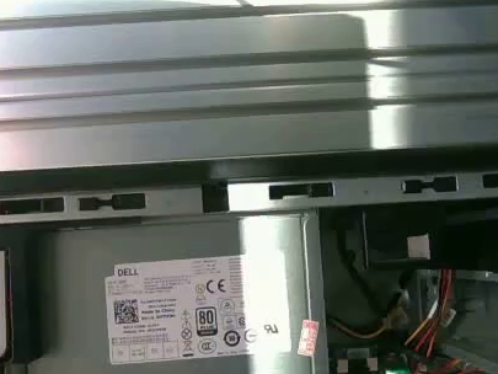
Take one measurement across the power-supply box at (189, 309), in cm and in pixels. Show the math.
Physical size ≈ 12.0 cm
Edge pixels: (40, 319), (321, 301)
Size in the image = √((321 − 40)² + (319 − 301)²) = 282 px
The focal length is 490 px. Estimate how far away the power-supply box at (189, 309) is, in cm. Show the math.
Distance = focal length × physical size ÷ size in the image = 490 × 12.0 ÷ 282 = 20.9 cm
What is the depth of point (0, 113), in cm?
37.1
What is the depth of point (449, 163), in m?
0.205
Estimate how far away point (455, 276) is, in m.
0.317
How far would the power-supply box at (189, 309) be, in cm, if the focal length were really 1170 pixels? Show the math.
Distance = focal length × physical size ÷ size in the image = 1170 × 12.0 ÷ 282 = 49.8 cm
